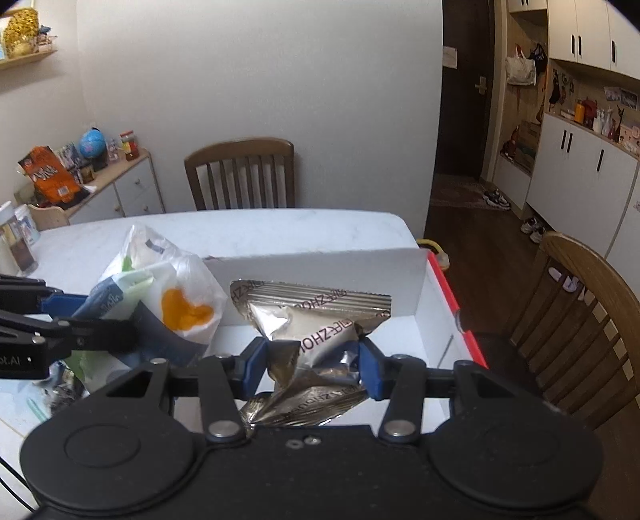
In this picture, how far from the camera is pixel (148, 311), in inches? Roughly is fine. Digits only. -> 6
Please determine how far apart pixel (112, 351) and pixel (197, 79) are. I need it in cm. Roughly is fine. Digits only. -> 122
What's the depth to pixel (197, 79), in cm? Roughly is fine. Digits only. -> 95
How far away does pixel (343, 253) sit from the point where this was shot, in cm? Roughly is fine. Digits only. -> 32
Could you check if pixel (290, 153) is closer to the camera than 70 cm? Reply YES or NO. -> NO
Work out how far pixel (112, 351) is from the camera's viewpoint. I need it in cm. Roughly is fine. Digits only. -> 13
